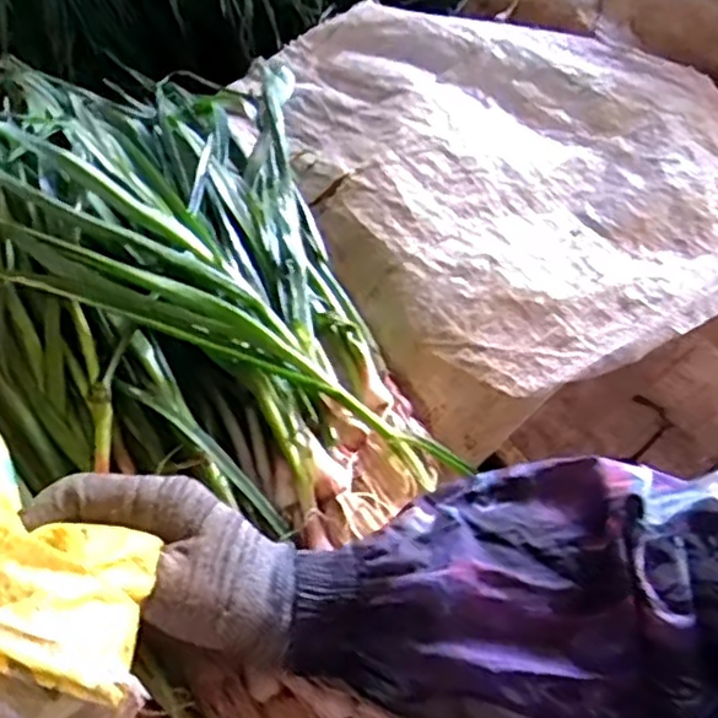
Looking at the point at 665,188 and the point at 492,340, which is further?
the point at 665,188

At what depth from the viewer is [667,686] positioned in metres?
0.306

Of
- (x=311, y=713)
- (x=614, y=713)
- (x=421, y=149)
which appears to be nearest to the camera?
(x=614, y=713)

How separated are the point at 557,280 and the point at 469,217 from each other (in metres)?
0.086

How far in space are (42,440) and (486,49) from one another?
0.510 meters

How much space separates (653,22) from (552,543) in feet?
2.041

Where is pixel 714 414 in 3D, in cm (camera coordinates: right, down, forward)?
(22.9, 3.5, 49.3)

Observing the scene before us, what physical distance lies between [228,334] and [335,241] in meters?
0.167

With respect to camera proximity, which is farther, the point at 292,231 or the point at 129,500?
the point at 292,231

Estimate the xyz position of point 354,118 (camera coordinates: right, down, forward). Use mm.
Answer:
(-4, -211, 661)

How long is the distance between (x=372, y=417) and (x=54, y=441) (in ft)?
0.561

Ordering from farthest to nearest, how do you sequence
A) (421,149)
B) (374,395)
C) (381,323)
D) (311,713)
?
(421,149), (381,323), (374,395), (311,713)

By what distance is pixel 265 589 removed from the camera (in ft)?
1.019

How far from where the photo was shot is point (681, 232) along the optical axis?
513mm

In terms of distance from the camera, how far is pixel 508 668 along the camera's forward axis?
302mm

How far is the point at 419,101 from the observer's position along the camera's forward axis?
2.092ft

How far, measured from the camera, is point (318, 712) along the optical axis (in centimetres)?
35.7

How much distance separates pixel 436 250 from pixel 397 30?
324 millimetres

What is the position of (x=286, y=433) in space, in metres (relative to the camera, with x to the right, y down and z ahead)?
(-0.038, 0.039, 0.400)

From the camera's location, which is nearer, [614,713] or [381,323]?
[614,713]

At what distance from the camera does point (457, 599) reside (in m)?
0.308

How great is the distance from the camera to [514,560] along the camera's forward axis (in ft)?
1.069

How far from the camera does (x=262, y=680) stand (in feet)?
1.198
